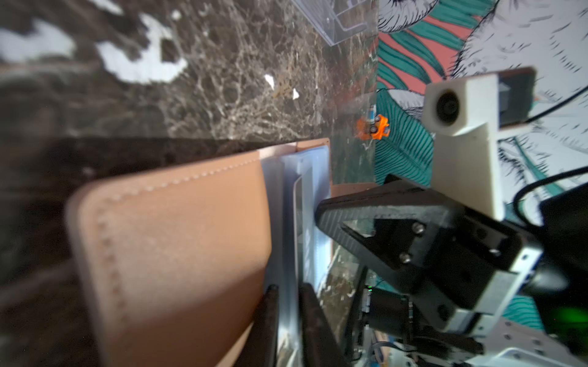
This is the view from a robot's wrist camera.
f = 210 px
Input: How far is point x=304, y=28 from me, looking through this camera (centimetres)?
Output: 13.3 centimetres
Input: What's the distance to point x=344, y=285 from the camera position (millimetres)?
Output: 270 millimetres
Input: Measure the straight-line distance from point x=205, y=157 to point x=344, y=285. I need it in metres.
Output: 0.264 metres
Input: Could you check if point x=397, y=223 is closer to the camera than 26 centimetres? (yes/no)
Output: Yes
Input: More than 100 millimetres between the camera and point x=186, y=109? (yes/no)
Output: No
